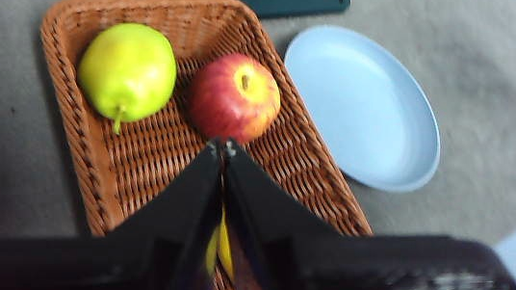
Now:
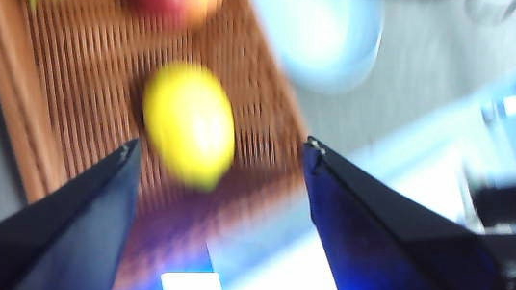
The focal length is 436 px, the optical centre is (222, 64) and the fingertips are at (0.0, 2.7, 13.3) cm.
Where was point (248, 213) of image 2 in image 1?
out of view
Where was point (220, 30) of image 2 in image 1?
[279, 142]
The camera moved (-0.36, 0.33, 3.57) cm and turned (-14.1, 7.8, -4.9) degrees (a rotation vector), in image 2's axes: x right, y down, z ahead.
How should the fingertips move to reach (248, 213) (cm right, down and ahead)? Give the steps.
In image 1: out of view, so can't triangulate
Estimated depth: about 28.2 cm
Right of the camera = (x - centre x) * depth / focal length = (248 - 222) * 28.2 / 436 = 1.7 cm
Down from the camera = (y - centre y) * depth / focal length = (213 - 64) * 28.2 / 436 = 9.6 cm
Offset = (right, down, depth) - fingertips = (1.7, 9.6, 28.2) - (0.0, 2.7, 13.3) = (1.7, 6.9, 14.9) cm
Between the fingers? no
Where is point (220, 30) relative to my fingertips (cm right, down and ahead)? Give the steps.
In image 1: (279, 142)
Lens distortion: small
Without the rotation = (279, 142) rotated by (14.1, -7.8, 4.9) degrees = (217, 36)
Disparity in y = 36 - 30 = 6 px, too small to triangulate
Estimated depth: about 35.5 cm
Right of the camera = (x - centre x) * depth / focal length = (220 - 222) * 35.5 / 436 = -0.2 cm
Down from the camera = (y - centre y) * depth / focal length = (30 - 64) * 35.5 / 436 = -2.8 cm
Offset = (right, down, depth) - fingertips = (-0.2, -2.8, 35.5) - (0.0, 2.7, 13.3) = (-0.2, -5.5, 22.2) cm
Between the fingers? no
